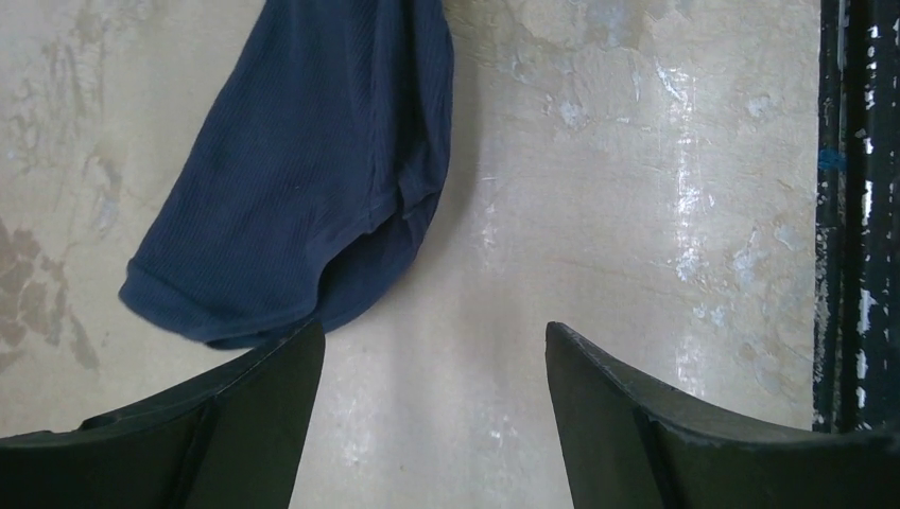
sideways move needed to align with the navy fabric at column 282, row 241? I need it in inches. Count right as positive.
-3.1
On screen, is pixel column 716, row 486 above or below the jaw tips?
below
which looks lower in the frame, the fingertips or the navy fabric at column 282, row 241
the fingertips
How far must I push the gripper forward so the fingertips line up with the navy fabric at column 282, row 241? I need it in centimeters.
7.6
